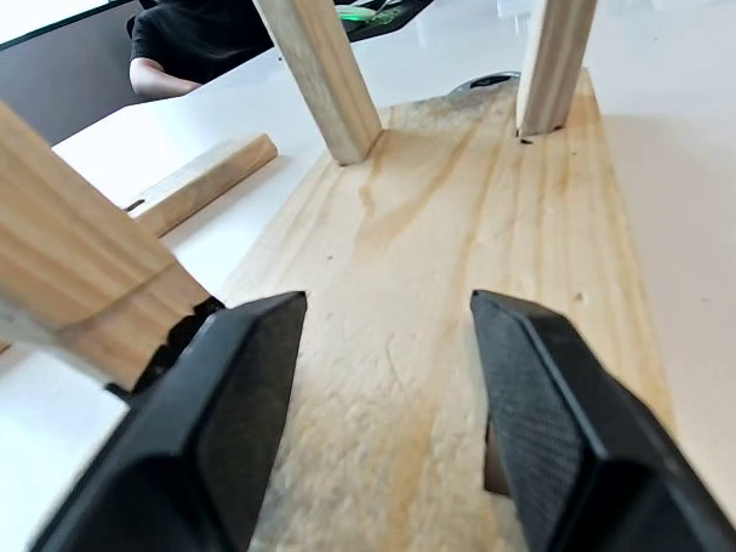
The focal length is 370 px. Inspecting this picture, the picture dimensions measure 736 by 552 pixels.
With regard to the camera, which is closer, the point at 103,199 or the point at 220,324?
the point at 220,324

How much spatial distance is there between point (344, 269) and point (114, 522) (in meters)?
0.097

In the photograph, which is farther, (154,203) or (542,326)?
(154,203)

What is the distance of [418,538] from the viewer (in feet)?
0.223

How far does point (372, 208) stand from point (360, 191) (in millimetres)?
18

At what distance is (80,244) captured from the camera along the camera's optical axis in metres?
0.096

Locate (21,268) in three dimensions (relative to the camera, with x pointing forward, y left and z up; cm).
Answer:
(8.5, 7.9, 0.2)

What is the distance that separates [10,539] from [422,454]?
13.4cm

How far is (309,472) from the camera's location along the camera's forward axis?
82mm

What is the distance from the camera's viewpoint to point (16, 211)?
0.086m

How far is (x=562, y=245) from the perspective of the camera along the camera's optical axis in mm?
113

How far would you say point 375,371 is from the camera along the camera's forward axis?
0.322ft

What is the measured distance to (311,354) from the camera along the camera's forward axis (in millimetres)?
108

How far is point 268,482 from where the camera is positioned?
0.079m

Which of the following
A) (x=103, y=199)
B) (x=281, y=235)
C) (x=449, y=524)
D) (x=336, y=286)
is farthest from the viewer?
(x=281, y=235)

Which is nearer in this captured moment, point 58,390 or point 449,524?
point 449,524

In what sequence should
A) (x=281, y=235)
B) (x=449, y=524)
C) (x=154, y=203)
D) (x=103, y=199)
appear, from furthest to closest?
(x=154, y=203) > (x=281, y=235) > (x=103, y=199) > (x=449, y=524)

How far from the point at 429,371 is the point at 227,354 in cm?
5.1

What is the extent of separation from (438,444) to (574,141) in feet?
0.445

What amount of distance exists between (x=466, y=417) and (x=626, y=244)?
72 mm

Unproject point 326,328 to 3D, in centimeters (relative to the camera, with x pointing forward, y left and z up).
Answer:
(11.5, 1.3, -1.6)

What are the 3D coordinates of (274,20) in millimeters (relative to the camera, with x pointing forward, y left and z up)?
(162, 40, 108)

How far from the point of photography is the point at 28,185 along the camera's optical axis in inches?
3.48
